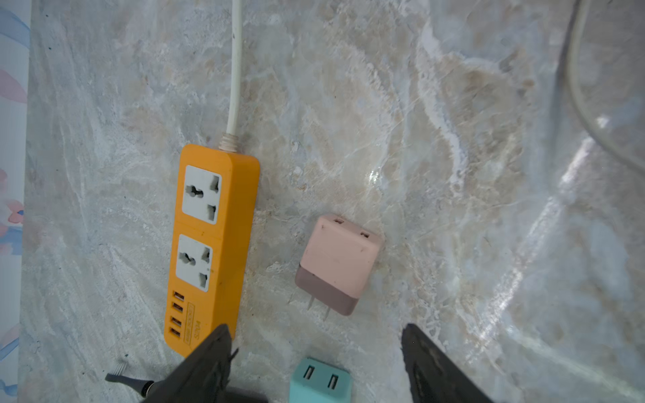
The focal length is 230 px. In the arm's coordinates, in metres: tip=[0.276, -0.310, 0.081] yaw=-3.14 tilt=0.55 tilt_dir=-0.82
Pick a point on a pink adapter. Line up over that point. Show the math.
Pink adapter: pixel (337, 265)
Where the gripper would land: (343, 293)
Gap right in the image ≈ -0.004 m
Gap up in the image ≈ 0.014 m
Image right, in the arm's axes = (cos(yaw), sin(yaw)) = (cos(-3.14), sin(-3.14)) = (-1.000, -0.002)
Image up, in the arm's axes = (-sin(yaw), cos(yaw)) = (0.002, -1.000)
Move = gap right · image right + gap up · image up = -0.004 · (-1.000, -0.002) + 0.014 · (0.002, -1.000) = (0.004, -0.014) m
New position = tip + move = (0.276, -0.310) + (0.004, -0.014) = (0.280, -0.324) m
Distance to move = √(0.004² + (-0.014)²) = 0.015 m
Lined up before moving (within 0.02 m)? 0.015 < 0.02, so yes
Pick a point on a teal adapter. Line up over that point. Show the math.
Teal adapter: pixel (319, 383)
Where the gripper would land: (343, 293)
Gap right in the image ≈ -0.019 m
Gap up in the image ≈ -0.066 m
Image right, in the arm's axes = (cos(yaw), sin(yaw)) = (cos(-3.14), sin(-3.14)) = (-1.000, -0.002)
Image up, in the arm's axes = (-sin(yaw), cos(yaw)) = (0.002, -1.000)
Move = gap right · image right + gap up · image up = -0.019 · (-1.000, -0.002) + (-0.066) · (0.002, -1.000) = (0.019, 0.066) m
New position = tip + move = (0.276, -0.310) + (0.019, 0.066) = (0.295, -0.244) m
Distance to move = √(0.019² + 0.066²) = 0.069 m
Lined up before moving (within 0.02 m)? 0.069 ≥ 0.02, so no
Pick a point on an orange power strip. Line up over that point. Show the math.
Orange power strip: pixel (213, 244)
Where the gripper would land: (343, 293)
Gap right in the image ≈ -0.095 m
Gap up in the image ≈ 0.019 m
Image right, in the arm's axes = (cos(yaw), sin(yaw)) = (cos(-3.14), sin(-3.14)) = (-1.000, -0.002)
Image up, in the arm's axes = (-sin(yaw), cos(yaw)) = (0.002, -1.000)
Move = gap right · image right + gap up · image up = -0.095 · (-1.000, -0.002) + 0.019 · (0.002, -1.000) = (0.095, -0.019) m
New position = tip + move = (0.276, -0.310) + (0.095, -0.019) = (0.371, -0.329) m
Distance to move = √(0.095² + (-0.019)²) = 0.097 m
Lined up before moving (within 0.02 m)? 0.097 ≥ 0.02, so no
